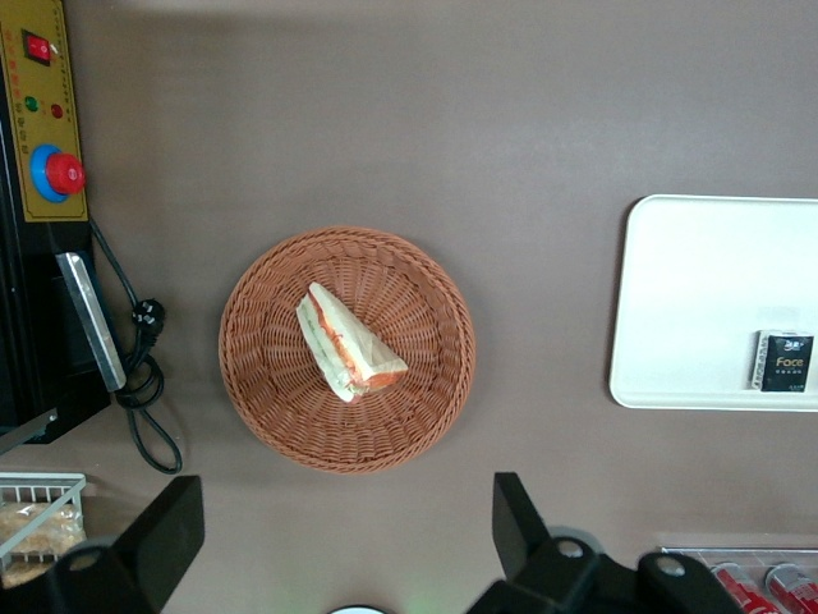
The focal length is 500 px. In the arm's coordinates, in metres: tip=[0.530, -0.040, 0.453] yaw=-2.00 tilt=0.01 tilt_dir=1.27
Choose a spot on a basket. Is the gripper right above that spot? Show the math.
Basket: at (393, 287)
Where the gripper would land: (404, 296)
Gap right in the picture ≈ -0.014 m
Gap up in the picture ≈ 0.010 m
Picture right, in the arm's axes = (cos(yaw), sin(yaw)) = (cos(-2.00), sin(-2.00)) = (-0.416, -0.909)
Picture up, in the arm's axes = (-sin(yaw), cos(yaw)) = (0.909, -0.416)
Move = gap right × picture right + gap up × picture up = -0.014 × (-0.416, -0.909) + 0.010 × (0.909, -0.416) = (0.015, 0.009) m
Goal = tip + move = (0.530, -0.040) + (0.015, 0.009) = (0.545, -0.031) m
Distance to move = √(0.015² + 0.009²) = 0.017 m
Lined up (within 0.02 m)? 0.017 < 0.02, so yes
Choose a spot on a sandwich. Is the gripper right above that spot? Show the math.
Sandwich: at (355, 361)
Where the gripper would land: (404, 296)
Gap right in the picture ≈ -0.048 m
Gap up in the picture ≈ -0.054 m
Picture right, in the arm's axes = (cos(yaw), sin(yaw)) = (cos(-2.00), sin(-2.00)) = (-0.416, -0.909)
Picture up, in the arm's axes = (-sin(yaw), cos(yaw)) = (0.909, -0.416)
Move = gap right × picture right + gap up × picture up = -0.048 × (-0.416, -0.909) + (-0.054) × (0.909, -0.416) = (-0.029, 0.066) m
Goal = tip + move = (0.530, -0.040) + (-0.029, 0.066) = (0.501, 0.026) m
Distance to move = √((-0.029)² + 0.066²) = 0.072 m
Lined up (within 0.02 m)? 0.072 ≥ 0.02, so no
